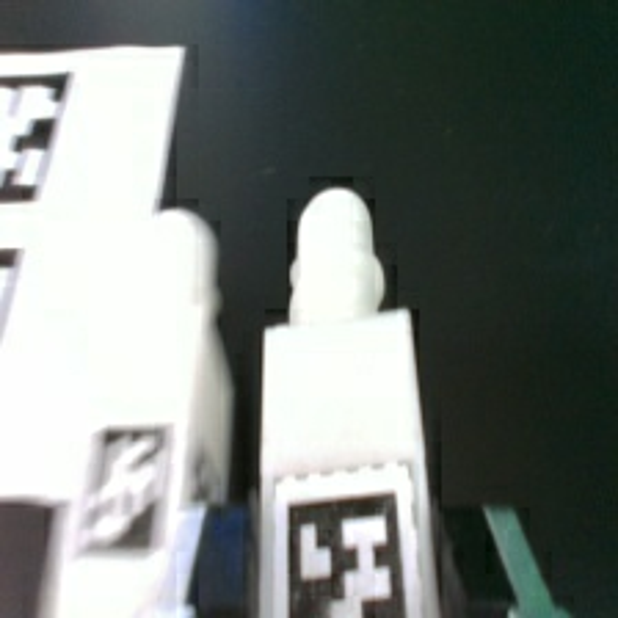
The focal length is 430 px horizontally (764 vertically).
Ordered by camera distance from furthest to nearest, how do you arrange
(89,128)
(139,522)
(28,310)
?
(89,128) > (28,310) > (139,522)

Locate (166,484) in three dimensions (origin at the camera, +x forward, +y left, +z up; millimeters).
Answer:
(106, 36, -25)

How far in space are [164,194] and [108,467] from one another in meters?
0.085

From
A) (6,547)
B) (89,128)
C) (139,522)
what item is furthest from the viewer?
(89,128)

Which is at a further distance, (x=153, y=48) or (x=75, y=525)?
(x=153, y=48)

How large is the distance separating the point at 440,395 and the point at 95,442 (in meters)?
0.101

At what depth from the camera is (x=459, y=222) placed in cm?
16.3

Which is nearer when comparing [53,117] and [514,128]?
[514,128]

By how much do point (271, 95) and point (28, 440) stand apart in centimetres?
11.8

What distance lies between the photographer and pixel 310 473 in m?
0.079

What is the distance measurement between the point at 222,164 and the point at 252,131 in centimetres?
1.6

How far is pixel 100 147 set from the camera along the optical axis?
18.9cm

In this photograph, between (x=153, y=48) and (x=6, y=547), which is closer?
(x=6, y=547)

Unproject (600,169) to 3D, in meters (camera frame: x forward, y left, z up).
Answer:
(0.167, -0.110, 0.029)

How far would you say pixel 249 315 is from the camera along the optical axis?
156 mm

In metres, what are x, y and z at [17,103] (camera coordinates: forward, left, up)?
(0.203, 0.138, 0.053)

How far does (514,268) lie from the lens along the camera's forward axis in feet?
0.508

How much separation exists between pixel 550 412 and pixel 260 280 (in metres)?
0.099

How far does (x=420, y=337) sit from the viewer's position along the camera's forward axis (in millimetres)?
148

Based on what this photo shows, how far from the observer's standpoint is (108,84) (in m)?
0.202

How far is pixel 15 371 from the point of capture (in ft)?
0.506

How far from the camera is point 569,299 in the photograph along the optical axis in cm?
14.9
